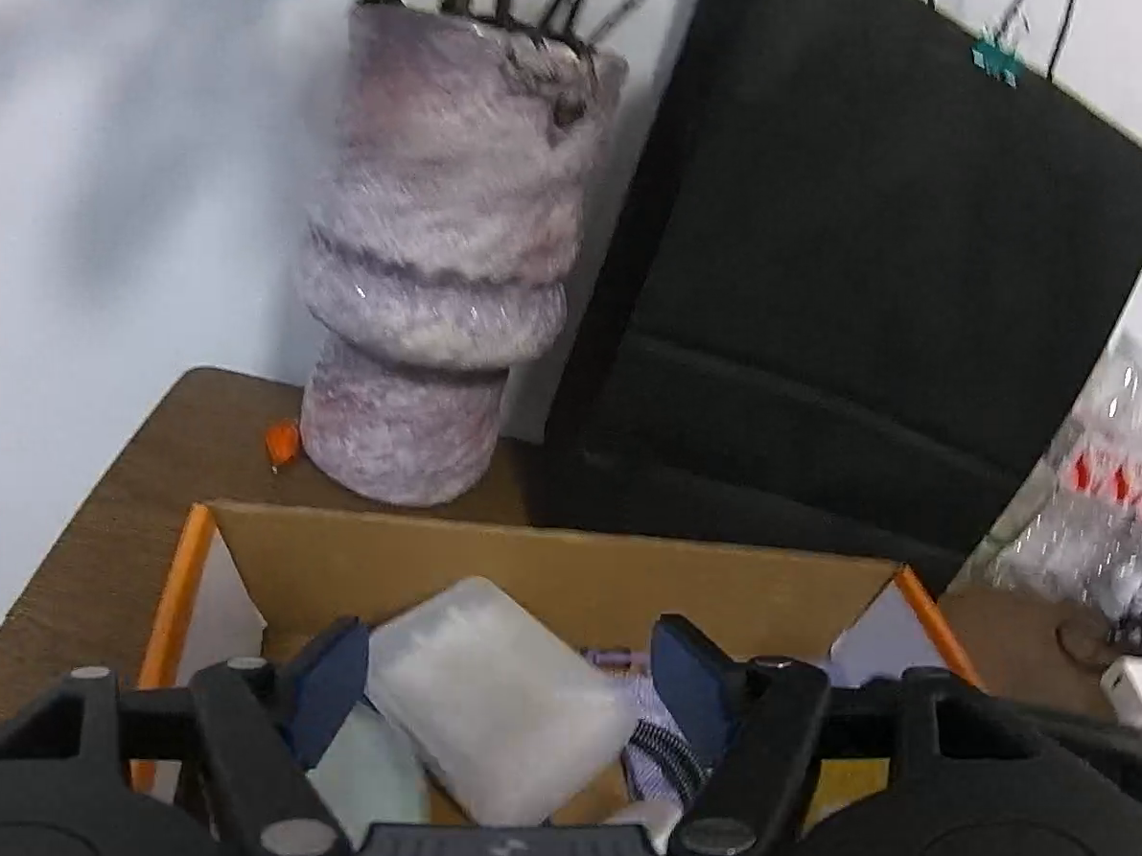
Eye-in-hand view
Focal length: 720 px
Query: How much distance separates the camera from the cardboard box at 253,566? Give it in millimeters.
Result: Approximately 256 millimeters
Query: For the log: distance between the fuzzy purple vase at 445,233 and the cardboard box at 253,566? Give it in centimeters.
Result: Approximately 14.8 centimeters
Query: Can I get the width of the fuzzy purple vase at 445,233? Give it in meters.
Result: Approximately 0.117 meters
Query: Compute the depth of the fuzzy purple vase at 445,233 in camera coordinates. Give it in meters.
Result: Approximately 0.270 meters
